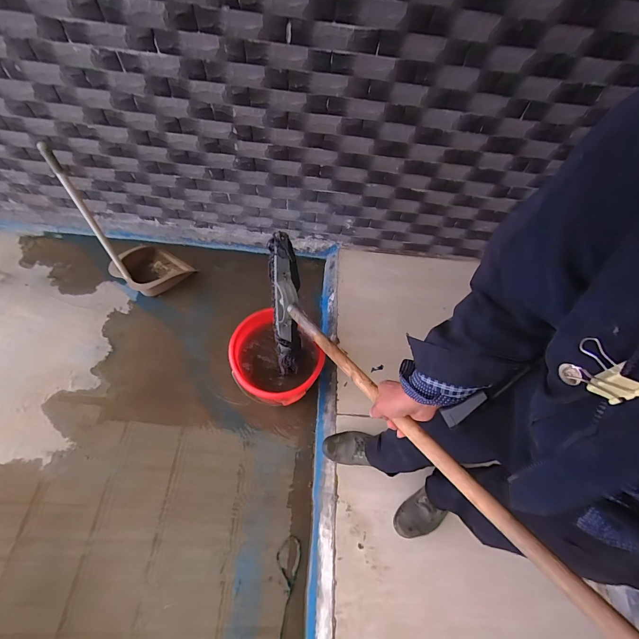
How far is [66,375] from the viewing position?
1303 mm

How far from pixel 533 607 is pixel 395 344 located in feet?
2.93

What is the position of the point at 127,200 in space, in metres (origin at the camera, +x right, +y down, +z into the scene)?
(-0.806, -0.506, 1.421)

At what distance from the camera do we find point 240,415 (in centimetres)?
126.8

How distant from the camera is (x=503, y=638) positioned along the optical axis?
1.01 meters

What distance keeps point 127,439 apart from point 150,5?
4.224ft

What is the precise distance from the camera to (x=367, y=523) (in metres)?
1.10

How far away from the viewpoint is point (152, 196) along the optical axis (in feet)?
4.56

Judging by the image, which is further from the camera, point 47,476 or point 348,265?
point 348,265

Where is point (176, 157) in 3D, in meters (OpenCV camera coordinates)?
(-0.514, -0.591, 1.204)

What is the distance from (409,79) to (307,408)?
46.06 inches

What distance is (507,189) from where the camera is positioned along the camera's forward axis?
4.220ft

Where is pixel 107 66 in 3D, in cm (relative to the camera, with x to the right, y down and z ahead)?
(-60.1, -72.2, 93.6)

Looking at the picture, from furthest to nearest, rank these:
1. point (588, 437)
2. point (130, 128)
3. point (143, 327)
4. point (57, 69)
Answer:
point (143, 327)
point (130, 128)
point (57, 69)
point (588, 437)

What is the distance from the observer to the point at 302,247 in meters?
1.64

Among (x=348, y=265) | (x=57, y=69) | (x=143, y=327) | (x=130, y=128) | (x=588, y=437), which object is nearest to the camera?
(x=588, y=437)

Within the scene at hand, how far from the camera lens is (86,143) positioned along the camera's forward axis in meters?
1.18

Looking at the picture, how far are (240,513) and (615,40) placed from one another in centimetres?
174.8

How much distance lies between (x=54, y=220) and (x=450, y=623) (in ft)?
6.99

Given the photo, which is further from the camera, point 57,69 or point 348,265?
point 348,265

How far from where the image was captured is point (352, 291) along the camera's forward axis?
1.52 m

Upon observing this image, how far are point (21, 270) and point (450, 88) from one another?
72.89 inches

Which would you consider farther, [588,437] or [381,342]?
[381,342]
